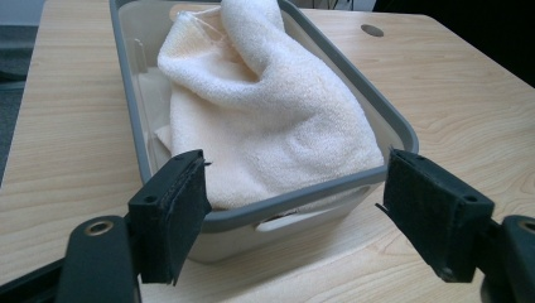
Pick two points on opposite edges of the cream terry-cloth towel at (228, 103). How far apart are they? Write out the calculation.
Real size ≈ 13.9 cm
Edge pixels: (170, 121), (334, 73)
Apparent size = √((334 − 170)² + (121 − 73)²) = 171 px
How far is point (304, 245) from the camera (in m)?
0.229
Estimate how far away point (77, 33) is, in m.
0.352
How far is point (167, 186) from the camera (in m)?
0.075
